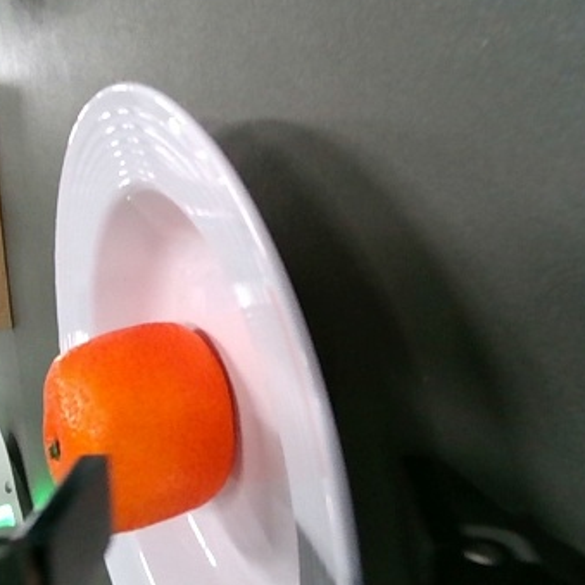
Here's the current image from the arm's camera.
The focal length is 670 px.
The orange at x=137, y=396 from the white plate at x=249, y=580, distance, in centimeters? 7.1 centimeters
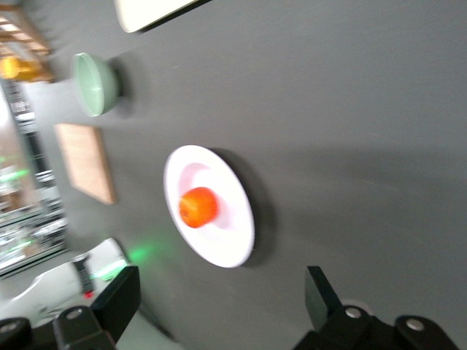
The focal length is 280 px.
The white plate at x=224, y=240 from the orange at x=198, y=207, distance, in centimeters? 7.8 centimeters
